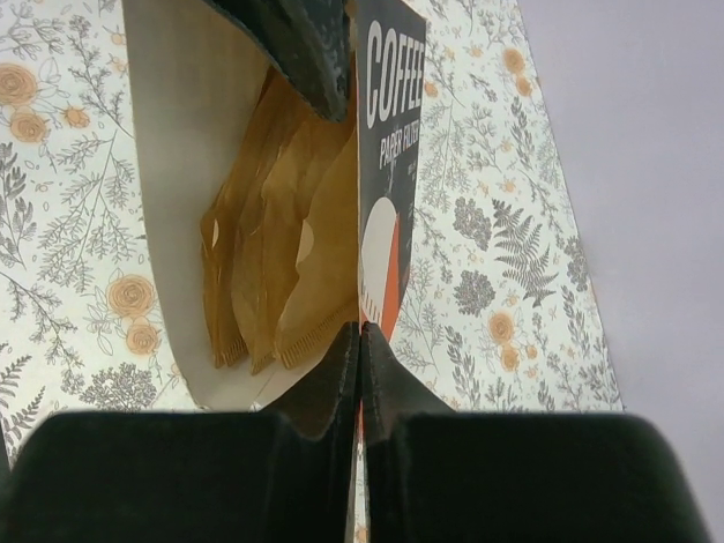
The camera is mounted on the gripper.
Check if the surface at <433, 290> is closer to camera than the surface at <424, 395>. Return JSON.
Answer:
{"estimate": false}
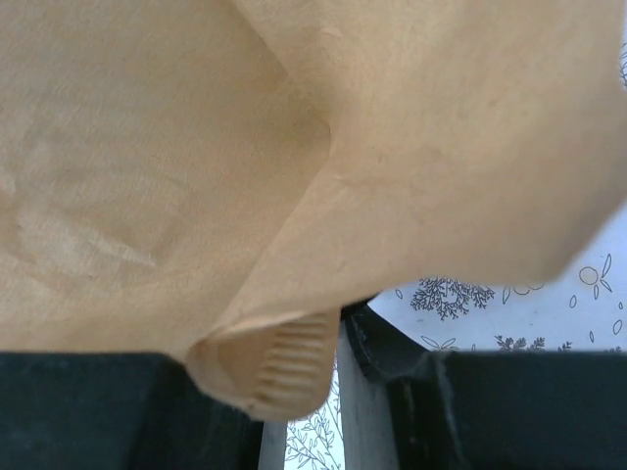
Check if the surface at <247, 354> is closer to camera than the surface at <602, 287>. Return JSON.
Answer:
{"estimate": true}
